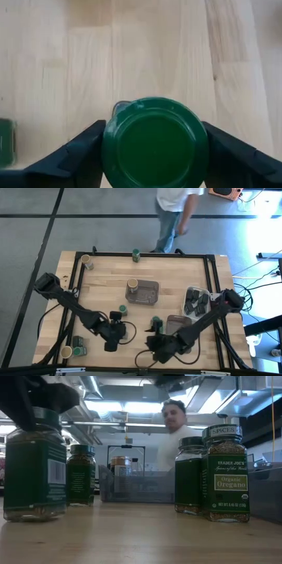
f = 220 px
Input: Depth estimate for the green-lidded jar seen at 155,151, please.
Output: 8.3 centimeters
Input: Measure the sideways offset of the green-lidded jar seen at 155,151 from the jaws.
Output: 0.1 centimeters right
